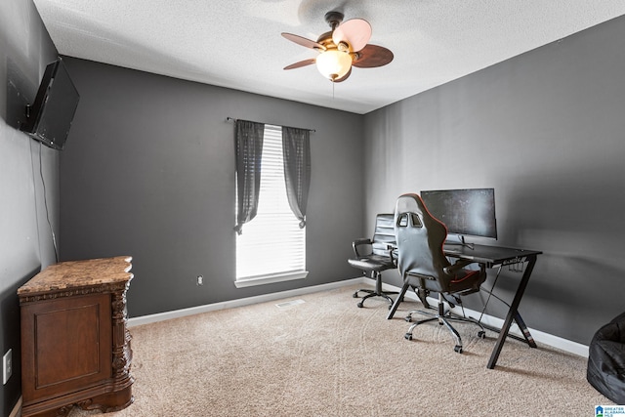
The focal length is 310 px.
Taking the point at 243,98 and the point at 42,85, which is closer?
the point at 42,85

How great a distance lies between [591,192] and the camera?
2.55 meters

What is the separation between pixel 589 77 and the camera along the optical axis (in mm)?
2566

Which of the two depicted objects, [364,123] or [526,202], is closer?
[526,202]

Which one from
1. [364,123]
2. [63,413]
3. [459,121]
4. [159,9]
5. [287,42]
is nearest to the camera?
[63,413]

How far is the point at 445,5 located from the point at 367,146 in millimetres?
2715

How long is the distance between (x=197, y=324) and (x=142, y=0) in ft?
9.65

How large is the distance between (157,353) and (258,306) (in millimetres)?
1390

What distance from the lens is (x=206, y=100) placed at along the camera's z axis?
3.71m

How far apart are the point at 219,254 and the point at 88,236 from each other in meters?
1.33

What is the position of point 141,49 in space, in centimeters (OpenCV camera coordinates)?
(-161, -150, 288)

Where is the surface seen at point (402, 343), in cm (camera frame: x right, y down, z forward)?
(83, 123, 280)

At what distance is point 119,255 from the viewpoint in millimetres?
3227

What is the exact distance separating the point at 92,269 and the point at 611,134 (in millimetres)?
4131

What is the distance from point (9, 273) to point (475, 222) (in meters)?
3.52

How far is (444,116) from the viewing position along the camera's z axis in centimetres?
374

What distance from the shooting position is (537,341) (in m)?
2.86

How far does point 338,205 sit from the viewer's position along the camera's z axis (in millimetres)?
4770

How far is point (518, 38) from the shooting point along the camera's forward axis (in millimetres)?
2715

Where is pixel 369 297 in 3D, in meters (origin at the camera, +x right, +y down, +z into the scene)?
(0.75, 1.17, 4.04)

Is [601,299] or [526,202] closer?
[601,299]

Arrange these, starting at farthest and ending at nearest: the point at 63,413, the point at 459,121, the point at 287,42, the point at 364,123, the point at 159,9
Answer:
the point at 364,123, the point at 459,121, the point at 287,42, the point at 159,9, the point at 63,413

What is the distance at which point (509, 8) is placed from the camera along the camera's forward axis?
230 centimetres
